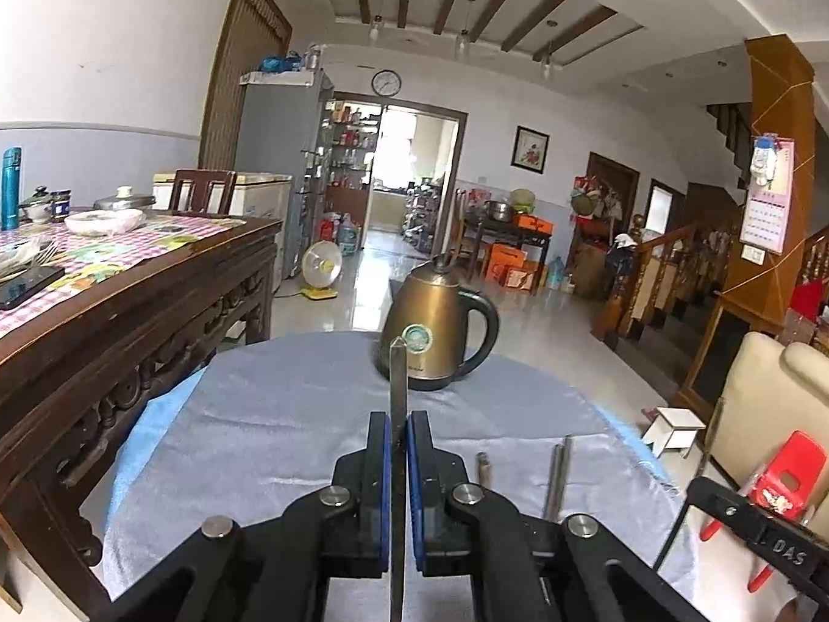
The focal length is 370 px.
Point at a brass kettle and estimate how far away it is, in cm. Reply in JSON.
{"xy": [431, 307], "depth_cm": 63.8}
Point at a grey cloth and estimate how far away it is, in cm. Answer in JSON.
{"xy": [265, 423], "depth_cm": 50.2}
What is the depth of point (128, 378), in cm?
41.3
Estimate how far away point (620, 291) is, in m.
2.906
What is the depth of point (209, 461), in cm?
40.7
